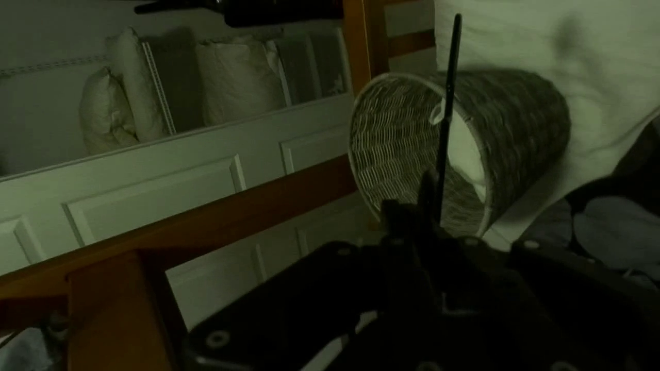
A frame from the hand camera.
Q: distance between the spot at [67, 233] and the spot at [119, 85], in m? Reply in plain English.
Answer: The spot at [119, 85] lies at a distance from the spot at [67, 233] of about 0.65 m.
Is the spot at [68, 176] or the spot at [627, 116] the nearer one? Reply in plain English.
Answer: Between the spot at [68, 176] and the spot at [627, 116], the one that comes first in depth is the spot at [627, 116].
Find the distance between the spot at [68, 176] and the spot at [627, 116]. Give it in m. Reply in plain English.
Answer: A string stretched from the spot at [68, 176] to the spot at [627, 116] would measure 1.38 m.
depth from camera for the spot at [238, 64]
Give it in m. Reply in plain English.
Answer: Looking through the camera, the spot at [238, 64] is about 1.62 m away.
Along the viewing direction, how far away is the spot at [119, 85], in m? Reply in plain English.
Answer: The picture puts the spot at [119, 85] at a depth of 1.53 m.
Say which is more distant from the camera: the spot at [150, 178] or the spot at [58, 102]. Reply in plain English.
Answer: Of the spot at [150, 178] and the spot at [58, 102], the one sitting further away is the spot at [58, 102].
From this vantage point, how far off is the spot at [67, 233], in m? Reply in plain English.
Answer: In this image, the depth of the spot at [67, 233] is roughly 1.19 m.
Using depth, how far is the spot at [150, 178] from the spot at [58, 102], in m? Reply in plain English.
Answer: As the crow flies, the spot at [150, 178] to the spot at [58, 102] is 0.60 m.
